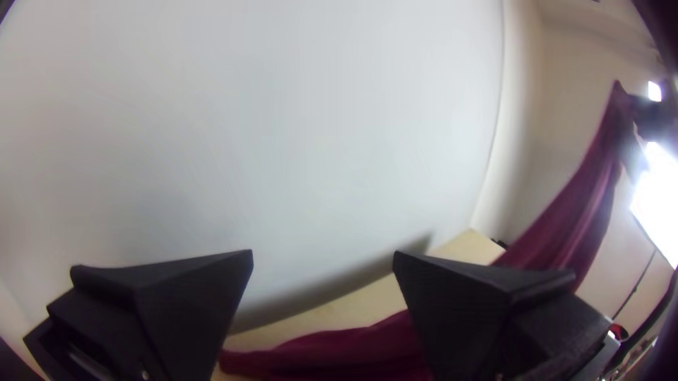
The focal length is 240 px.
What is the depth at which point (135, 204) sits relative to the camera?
0.330 m

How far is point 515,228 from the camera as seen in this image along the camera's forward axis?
150.8 centimetres

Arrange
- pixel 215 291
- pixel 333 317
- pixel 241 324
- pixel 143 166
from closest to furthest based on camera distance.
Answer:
pixel 215 291, pixel 143 166, pixel 333 317, pixel 241 324

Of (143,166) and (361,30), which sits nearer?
(143,166)

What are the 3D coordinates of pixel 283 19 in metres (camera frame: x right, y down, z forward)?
(-0.064, -0.293, 0.325)

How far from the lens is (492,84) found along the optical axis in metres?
0.701

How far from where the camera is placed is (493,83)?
704mm

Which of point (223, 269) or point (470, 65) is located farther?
point (470, 65)

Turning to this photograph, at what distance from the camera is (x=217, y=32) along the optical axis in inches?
11.35

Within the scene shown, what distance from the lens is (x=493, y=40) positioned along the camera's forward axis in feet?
2.011

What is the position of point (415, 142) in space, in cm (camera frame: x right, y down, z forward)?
(24.8, -14.0, 60.1)

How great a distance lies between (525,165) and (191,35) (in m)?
1.935

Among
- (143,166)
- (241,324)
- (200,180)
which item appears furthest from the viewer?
(241,324)

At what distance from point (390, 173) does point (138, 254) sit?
0.604 m

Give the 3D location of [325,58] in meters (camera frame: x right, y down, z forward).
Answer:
(0.006, -0.248, 0.394)

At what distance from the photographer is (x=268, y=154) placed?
423 mm

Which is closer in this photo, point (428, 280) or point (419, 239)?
point (428, 280)

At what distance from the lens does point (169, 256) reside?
1.309 ft

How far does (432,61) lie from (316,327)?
0.691m

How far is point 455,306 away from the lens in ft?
0.205

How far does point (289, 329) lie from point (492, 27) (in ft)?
3.839

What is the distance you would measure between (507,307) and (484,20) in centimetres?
98.1

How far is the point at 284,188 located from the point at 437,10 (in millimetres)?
610
